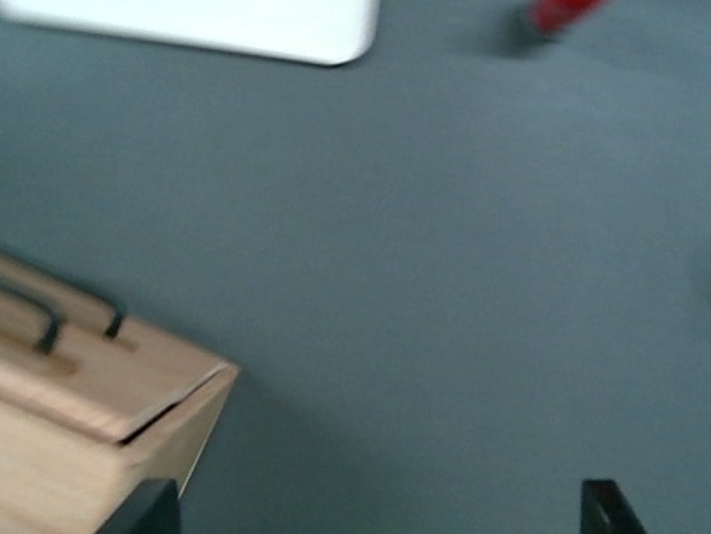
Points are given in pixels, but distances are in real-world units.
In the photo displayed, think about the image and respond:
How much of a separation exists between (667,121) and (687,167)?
0.06 metres

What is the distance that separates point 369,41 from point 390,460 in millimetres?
451

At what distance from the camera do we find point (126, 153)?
72.8 cm

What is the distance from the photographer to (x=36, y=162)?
2.386 ft

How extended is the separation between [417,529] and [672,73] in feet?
1.90

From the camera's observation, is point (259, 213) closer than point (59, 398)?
No

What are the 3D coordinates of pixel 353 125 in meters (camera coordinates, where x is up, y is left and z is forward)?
(0.151, 0.001, 0.728)

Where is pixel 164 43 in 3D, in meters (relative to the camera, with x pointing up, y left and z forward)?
(0.232, 0.197, 0.722)

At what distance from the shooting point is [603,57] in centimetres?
72.6

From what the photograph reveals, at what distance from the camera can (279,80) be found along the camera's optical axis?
72.6cm

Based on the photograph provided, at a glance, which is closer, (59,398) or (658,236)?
(59,398)

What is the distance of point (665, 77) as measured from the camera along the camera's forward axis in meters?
0.73

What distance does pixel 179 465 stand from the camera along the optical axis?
588 mm

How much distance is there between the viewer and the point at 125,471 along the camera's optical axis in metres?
0.38

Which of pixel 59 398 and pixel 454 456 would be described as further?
pixel 454 456

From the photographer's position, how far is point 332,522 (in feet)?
2.46

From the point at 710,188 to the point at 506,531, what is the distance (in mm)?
447

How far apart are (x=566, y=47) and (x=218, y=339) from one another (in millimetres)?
490

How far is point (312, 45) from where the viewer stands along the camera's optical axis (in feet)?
2.37

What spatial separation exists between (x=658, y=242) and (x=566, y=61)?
22.6 cm

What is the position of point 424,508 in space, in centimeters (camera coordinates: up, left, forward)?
(-26.5, -7.7, 74.9)
